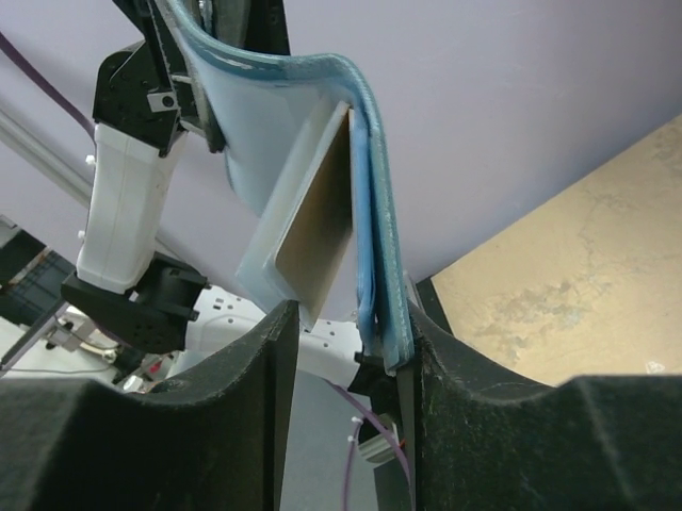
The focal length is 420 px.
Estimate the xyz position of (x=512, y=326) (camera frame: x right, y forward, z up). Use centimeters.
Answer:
(22.4, 57.0, -8.9)

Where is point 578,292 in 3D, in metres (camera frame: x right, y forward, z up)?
(0.297, 0.536, -0.040)

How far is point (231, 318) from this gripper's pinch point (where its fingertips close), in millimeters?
338

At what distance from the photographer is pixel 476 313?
2.057 ft

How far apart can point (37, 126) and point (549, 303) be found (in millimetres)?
773

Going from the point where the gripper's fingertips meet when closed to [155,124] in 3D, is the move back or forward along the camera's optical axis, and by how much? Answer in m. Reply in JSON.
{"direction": "forward", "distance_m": 0.160}

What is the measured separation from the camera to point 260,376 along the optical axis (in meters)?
0.08

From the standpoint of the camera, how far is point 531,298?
0.58 meters

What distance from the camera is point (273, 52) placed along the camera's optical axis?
221 mm

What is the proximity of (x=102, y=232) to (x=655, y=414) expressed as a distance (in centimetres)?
42.9

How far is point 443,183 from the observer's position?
27.41 inches

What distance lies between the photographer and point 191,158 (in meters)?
0.66

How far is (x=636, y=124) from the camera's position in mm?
641

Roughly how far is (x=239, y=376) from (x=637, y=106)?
0.76 metres

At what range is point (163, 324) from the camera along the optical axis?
0.43 m

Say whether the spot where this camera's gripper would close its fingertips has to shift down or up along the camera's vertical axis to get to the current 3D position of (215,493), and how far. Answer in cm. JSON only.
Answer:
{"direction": "down", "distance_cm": 2.0}

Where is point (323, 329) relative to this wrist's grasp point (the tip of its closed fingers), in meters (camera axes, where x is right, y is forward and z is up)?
(-0.028, 0.338, -0.064)

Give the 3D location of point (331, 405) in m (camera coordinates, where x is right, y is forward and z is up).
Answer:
(-0.027, 0.688, -0.237)

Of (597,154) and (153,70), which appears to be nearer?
(153,70)

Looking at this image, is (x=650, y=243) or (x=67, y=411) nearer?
(x=67, y=411)

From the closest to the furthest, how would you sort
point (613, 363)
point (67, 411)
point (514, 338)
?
point (67, 411), point (613, 363), point (514, 338)

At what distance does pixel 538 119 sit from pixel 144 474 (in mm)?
715

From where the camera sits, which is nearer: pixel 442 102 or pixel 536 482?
pixel 536 482

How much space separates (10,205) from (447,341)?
1.07m

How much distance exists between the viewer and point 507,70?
600mm

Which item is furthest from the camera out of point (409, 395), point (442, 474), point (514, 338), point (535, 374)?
point (514, 338)

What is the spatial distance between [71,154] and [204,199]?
0.20 metres
